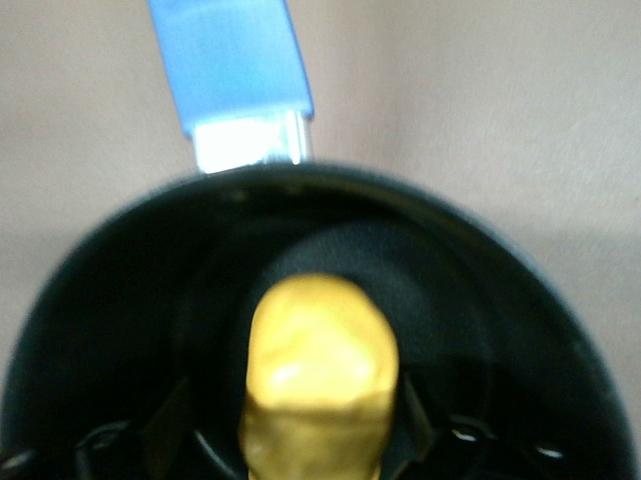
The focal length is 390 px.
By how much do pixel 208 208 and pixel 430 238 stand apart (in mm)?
89

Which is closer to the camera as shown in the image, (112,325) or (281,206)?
(112,325)

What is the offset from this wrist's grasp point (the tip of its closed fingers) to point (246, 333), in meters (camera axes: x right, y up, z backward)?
(-0.024, 0.018, -0.012)

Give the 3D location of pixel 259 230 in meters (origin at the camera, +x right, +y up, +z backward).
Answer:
(-0.026, 0.005, -0.162)

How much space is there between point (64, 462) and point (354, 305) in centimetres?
9.4

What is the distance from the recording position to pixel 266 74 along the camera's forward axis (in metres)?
0.10

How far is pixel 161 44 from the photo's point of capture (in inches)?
3.85

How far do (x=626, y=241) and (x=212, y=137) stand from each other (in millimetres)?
174

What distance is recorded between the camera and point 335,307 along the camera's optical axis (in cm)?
13.2

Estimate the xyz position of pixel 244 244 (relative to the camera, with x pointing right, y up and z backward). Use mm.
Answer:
(-33, -1, -164)

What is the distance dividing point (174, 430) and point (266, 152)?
0.322 feet

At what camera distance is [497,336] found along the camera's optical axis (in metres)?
0.14

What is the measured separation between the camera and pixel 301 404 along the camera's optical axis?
0.12 m

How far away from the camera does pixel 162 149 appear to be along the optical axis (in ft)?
0.63

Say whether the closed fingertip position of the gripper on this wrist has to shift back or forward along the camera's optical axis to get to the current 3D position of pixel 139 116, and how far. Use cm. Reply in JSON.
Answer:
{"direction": "forward", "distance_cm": 2.8}

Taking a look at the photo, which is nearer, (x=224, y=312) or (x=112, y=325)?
(x=112, y=325)

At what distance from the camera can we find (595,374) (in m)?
0.09

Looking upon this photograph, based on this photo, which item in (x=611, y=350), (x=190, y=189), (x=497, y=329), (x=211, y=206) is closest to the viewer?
(x=190, y=189)

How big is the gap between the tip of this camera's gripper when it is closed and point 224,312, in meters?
0.04

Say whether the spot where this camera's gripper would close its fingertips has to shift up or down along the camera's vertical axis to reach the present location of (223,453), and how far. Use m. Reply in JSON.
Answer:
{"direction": "down", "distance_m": 0.035}

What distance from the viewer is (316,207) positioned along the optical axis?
0.16 meters

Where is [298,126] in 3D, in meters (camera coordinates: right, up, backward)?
(-0.006, 0.030, -0.102)

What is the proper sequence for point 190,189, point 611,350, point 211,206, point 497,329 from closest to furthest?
point 190,189
point 211,206
point 497,329
point 611,350

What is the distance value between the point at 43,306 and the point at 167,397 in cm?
5.1

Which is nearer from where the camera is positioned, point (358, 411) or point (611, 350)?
point (358, 411)

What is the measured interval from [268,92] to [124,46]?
0.456 ft

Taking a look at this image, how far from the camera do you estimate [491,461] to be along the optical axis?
0.329 ft
